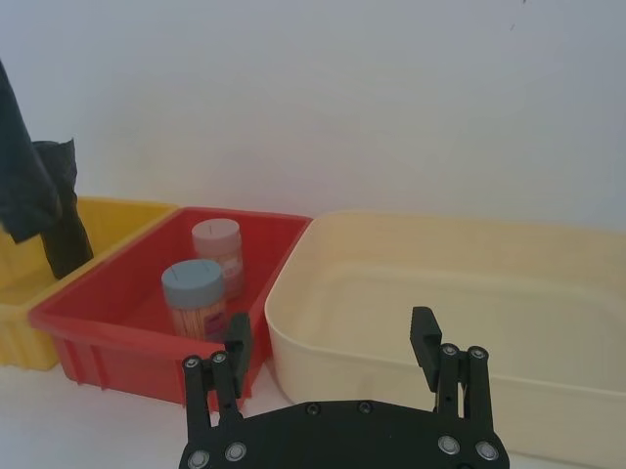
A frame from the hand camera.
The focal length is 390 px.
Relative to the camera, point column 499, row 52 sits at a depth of 0.425 m.
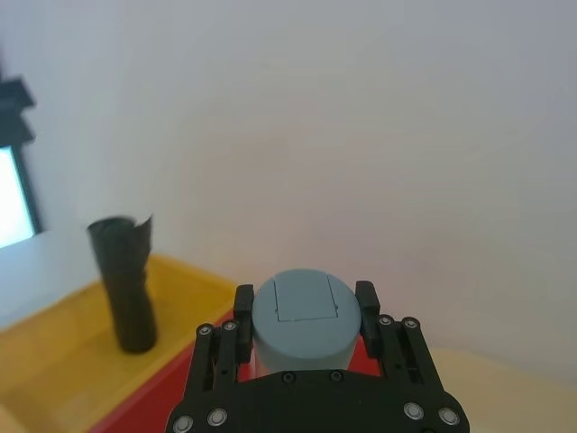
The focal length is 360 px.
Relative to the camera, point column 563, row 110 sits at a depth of 0.281 m.
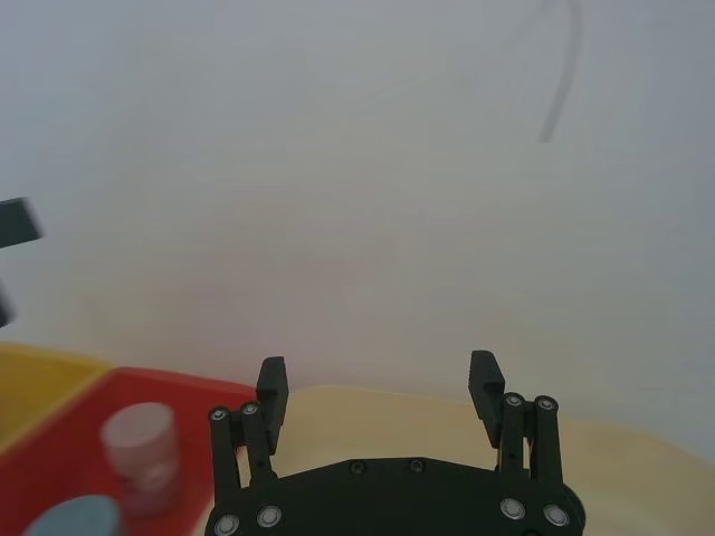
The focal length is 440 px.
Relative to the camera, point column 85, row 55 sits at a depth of 0.412 m.
